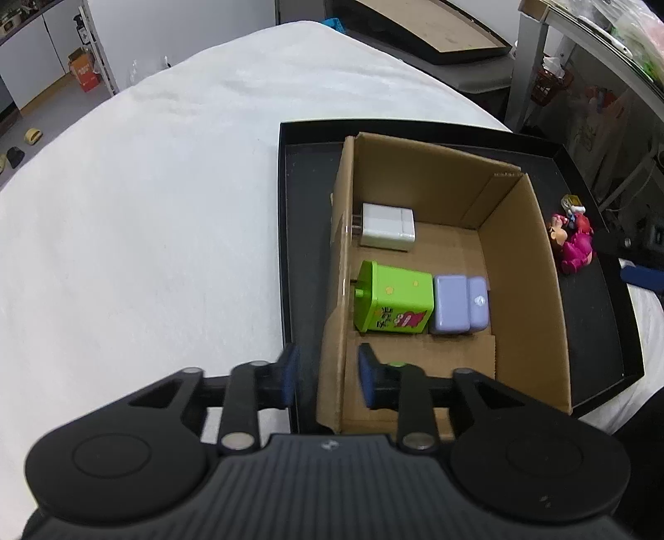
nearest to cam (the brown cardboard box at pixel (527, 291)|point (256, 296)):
the brown cardboard box at pixel (527, 291)
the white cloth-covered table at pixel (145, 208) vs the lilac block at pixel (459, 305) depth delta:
3 inches
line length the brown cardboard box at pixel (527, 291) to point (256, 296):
9 inches
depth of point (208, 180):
12 inches
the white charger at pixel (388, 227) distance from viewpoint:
10 inches
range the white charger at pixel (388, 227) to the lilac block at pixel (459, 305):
3 inches
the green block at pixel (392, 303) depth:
8 inches
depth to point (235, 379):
3 inches
